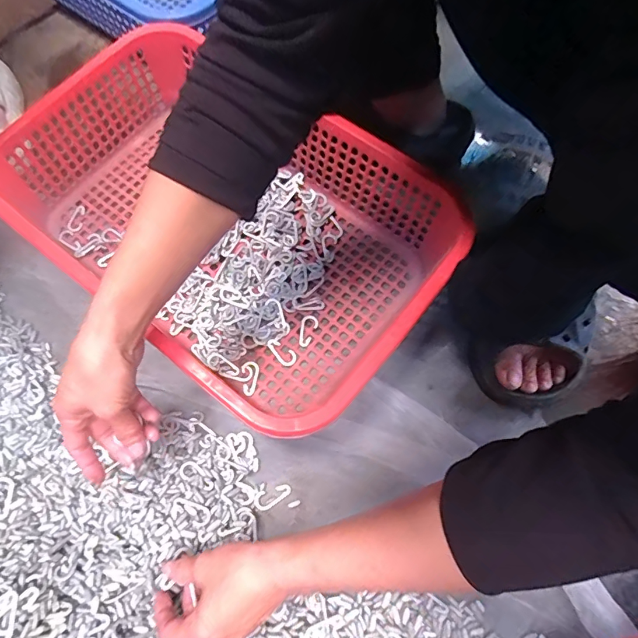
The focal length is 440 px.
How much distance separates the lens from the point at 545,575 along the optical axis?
230 mm

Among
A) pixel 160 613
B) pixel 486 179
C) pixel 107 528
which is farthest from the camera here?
pixel 486 179

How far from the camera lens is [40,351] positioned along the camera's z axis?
47.5cm

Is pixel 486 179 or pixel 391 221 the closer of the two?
pixel 391 221

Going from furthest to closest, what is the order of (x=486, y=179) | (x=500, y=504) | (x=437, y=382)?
(x=486, y=179) → (x=437, y=382) → (x=500, y=504)

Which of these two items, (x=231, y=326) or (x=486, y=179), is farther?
(x=486, y=179)

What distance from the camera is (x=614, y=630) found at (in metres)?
0.352

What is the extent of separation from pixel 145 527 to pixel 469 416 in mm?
334

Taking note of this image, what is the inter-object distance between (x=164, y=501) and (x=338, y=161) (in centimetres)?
39.8

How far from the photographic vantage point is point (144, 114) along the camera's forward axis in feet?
1.919

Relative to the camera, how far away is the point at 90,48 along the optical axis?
2.145 ft

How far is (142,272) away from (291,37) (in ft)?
0.551

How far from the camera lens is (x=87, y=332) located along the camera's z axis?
293 millimetres

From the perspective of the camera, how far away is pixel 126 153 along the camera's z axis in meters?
0.575

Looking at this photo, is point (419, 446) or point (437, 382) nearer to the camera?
point (419, 446)

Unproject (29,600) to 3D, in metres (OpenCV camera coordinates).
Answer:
(-0.233, 0.226, 0.324)

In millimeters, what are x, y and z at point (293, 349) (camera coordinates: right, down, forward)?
(-29, 34, 483)

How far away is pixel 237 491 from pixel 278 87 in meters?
0.340

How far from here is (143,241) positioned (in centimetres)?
29.4

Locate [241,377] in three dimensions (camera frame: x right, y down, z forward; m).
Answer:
(-0.083, 0.063, 0.467)

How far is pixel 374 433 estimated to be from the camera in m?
0.446

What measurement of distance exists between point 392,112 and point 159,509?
0.476 meters

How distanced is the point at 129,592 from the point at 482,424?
368 mm
